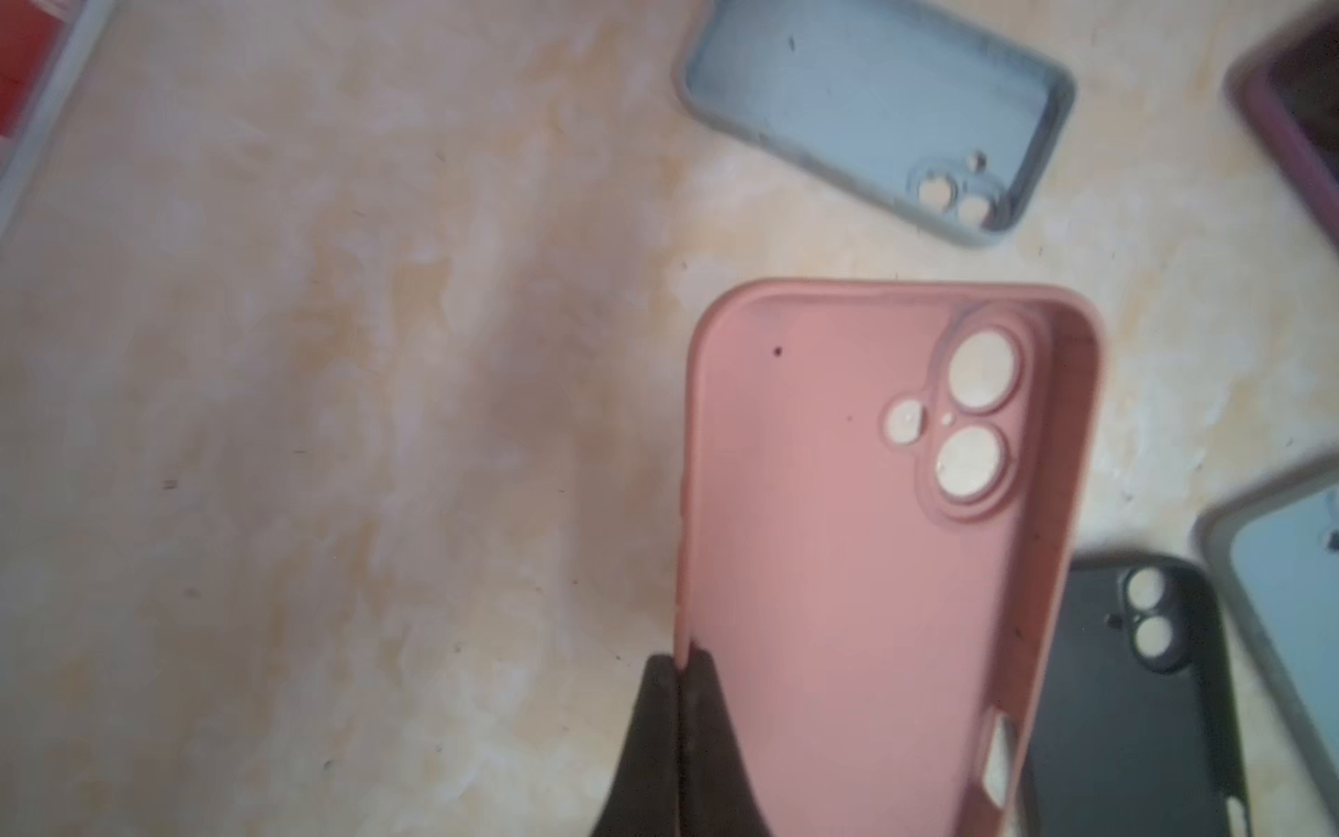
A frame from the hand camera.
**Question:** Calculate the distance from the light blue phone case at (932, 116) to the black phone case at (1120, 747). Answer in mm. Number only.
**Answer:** 247

